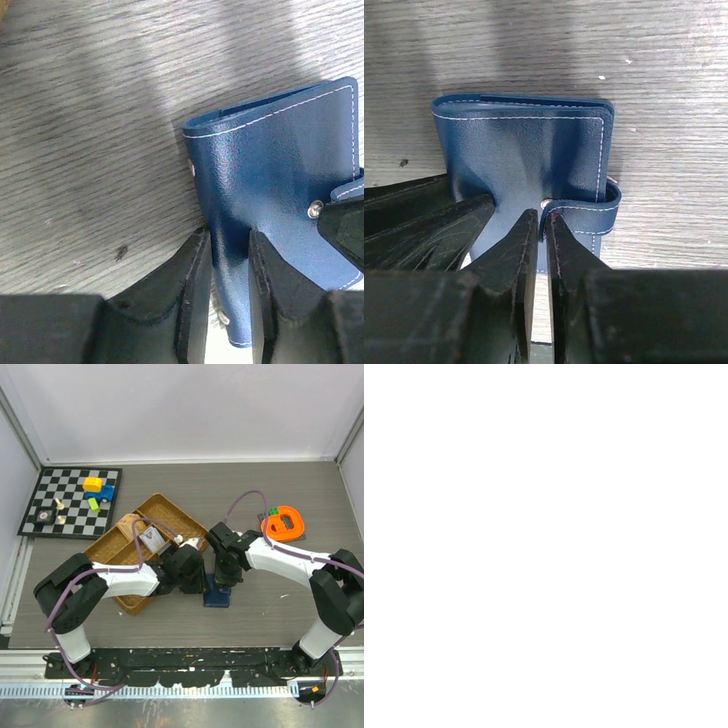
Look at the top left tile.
- How far ahead along the tool axis is the card holder near (281, 159) from the TCP? (Unit: centimetres)
= 1.7
- lateral delta fingertips to the card holder near (281, 159)
(Unit: centimetres) Positive means left.
= -2.1
